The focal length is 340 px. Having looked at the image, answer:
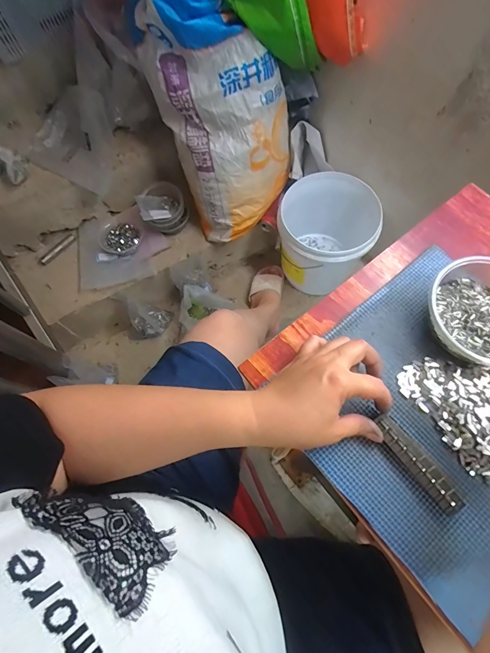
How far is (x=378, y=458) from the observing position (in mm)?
318

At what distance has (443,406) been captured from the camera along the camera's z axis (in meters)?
0.333

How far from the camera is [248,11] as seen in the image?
2.030ft

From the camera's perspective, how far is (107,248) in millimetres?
985

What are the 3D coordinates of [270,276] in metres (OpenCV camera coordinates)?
(0.082, -0.160, 1.077)

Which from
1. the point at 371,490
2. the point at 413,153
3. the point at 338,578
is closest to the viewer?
the point at 371,490

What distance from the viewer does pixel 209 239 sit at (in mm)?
1001

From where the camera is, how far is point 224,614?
0.265m

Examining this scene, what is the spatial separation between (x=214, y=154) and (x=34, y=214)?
1.808 ft

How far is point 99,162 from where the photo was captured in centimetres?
92.7

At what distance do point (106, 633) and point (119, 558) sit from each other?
32mm

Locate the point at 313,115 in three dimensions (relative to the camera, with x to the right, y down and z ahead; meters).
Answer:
(0.202, -0.624, 1.000)

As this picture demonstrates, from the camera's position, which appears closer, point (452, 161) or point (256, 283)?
point (452, 161)

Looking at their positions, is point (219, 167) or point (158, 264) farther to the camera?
point (158, 264)

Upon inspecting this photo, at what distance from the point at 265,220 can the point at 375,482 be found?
32.40 inches

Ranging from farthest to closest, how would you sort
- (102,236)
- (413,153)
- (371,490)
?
(102,236) > (413,153) > (371,490)

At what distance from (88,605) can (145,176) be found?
1.056 meters

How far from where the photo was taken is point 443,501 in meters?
0.298

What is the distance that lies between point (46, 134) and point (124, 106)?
1.097ft

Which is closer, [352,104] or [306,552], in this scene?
[306,552]

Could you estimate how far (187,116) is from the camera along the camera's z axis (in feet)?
2.537

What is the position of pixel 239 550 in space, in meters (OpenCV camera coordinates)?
(-0.006, 0.234, 0.353)

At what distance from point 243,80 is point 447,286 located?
2.061 ft
